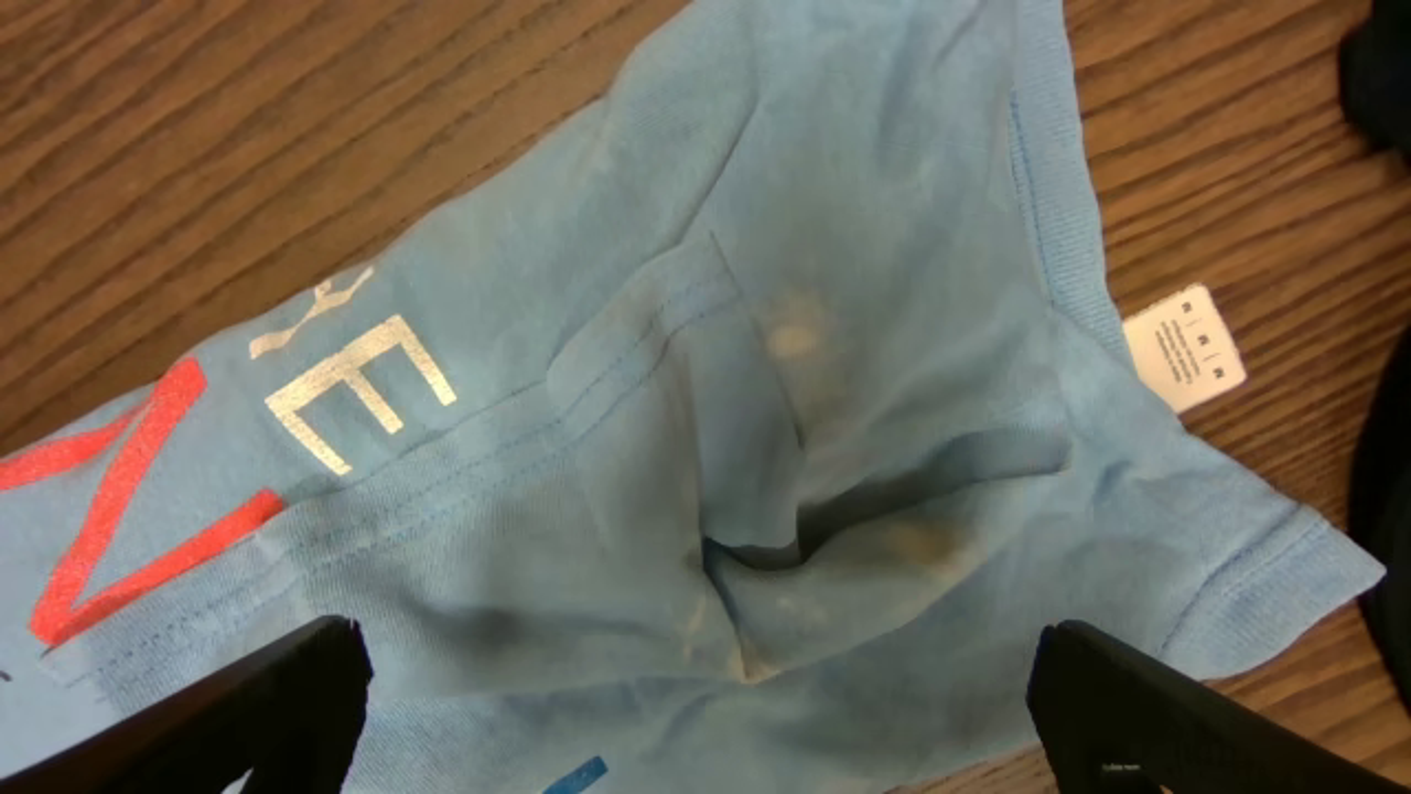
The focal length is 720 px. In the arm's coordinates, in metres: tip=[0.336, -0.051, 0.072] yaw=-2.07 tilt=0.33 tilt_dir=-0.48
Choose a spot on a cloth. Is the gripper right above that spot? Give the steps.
Cloth: pixel (708, 442)
Going straight down, the gripper lands at: (701, 526)
Gap right in the image ≈ 0.002 m
Gap up in the image ≈ 0.018 m
Image right, in the arm's axes = (cos(yaw), sin(yaw)) = (cos(-2.07), sin(-2.07)) = (-0.479, -0.878)
Image up, in the arm's axes = (-sin(yaw), cos(yaw)) = (0.878, -0.479)
Move = gap right × image right + gap up × image up = 0.002 × (-0.479, -0.878) + 0.018 × (0.878, -0.479) = (0.015, -0.010) m
Goal = tip + move = (0.336, -0.051) + (0.015, -0.010) = (0.351, -0.061) m
Length of the move = √(0.015² + (-0.010)²) = 0.018 m
Lined up (within 0.02 m)? 0.018 < 0.02, so yes
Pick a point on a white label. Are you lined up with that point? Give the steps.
White label: pixel (1178, 334)
Going straight down, the gripper lands at: (701, 526)
Gap right in the image ≈ 0.113 m
Gap up in the image ≈ 0.043 m
Image right, in the arm's axes = (cos(yaw), sin(yaw)) = (cos(-2.07), sin(-2.07)) = (-0.479, -0.878)
Image up, in the arm's axes = (-sin(yaw), cos(yaw)) = (0.878, -0.479)
Move = gap right × image right + gap up × image up = 0.113 × (-0.479, -0.878) + 0.043 × (0.878, -0.479) = (-0.016, -0.120) m
Goal = tip + move = (0.336, -0.051) + (-0.016, -0.120) = (0.320, -0.171) m
Length of the move = √((-0.016)² + (-0.120)²) = 0.121 m
Lined up (within 0.02 m)? 0.121 ≥ 0.02, so no
